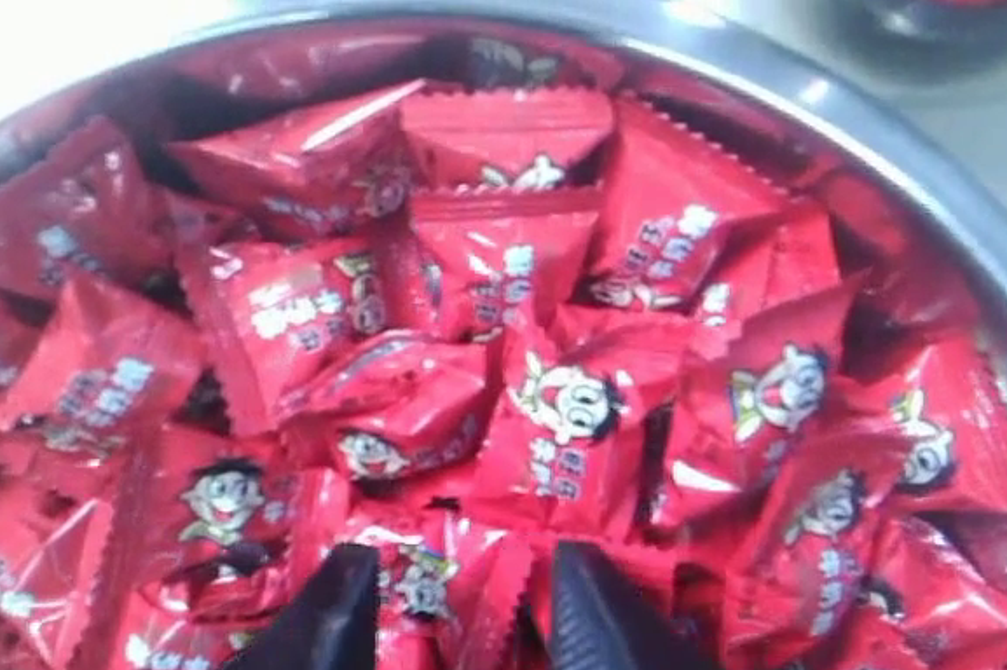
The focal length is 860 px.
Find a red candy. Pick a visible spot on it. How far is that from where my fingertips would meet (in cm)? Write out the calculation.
Where the fingertips would meet: pixel (468, 600), depth ≈ 12.0 cm
Red candy: pixel (496, 138), depth ≈ 12.3 cm
Forward = object depth − fingertip depth = 12.3 − 12.0 = 0.3 cm
Right of the fingertips ≈ 0.4 cm
Down from the fingertips ≈ -6.5 cm
Total distance = √(forward² + right² + down²) = √(0.3² + 0.4² + (-6.5)²) = 6.5 cm
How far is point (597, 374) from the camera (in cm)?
12.0
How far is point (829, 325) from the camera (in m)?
0.119
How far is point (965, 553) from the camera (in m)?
0.146
